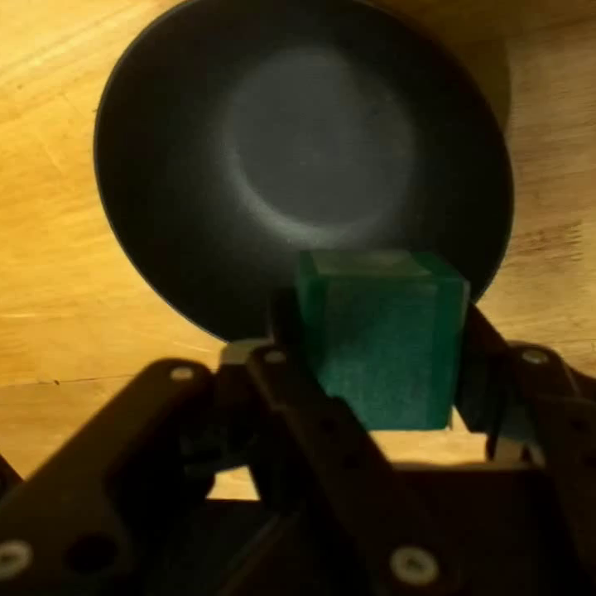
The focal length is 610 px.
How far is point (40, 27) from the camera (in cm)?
30.8
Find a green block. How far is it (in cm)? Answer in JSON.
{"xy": [382, 299], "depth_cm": 14.0}
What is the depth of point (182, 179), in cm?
29.2
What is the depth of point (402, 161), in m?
0.273
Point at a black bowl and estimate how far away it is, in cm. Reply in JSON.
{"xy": [298, 135], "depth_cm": 28.5}
